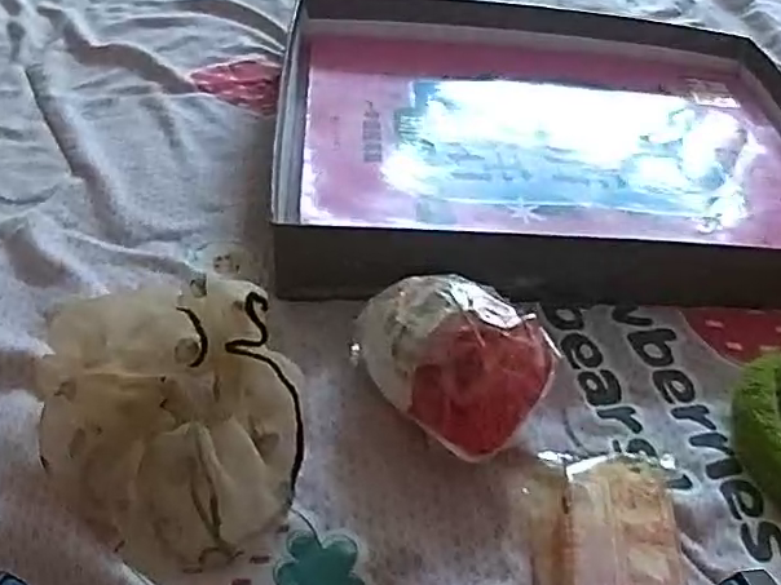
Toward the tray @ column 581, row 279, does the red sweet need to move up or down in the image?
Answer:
Up.
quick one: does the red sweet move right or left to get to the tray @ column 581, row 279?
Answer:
Right.
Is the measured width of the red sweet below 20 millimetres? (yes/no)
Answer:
No.
